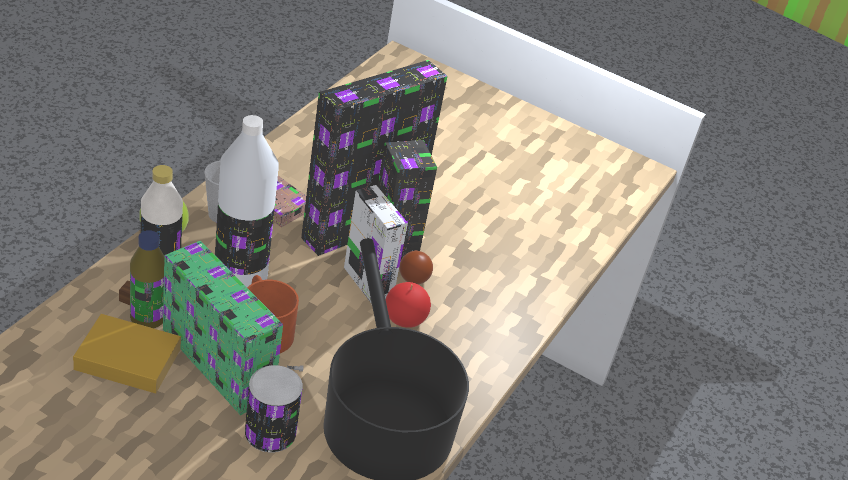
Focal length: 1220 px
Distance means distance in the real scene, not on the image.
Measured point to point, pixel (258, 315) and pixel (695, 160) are 2.15 metres apart.
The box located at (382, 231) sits 1.91 metres from the camera.
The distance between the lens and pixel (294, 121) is 2.35 metres.
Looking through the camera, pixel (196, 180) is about 3.16 metres away.
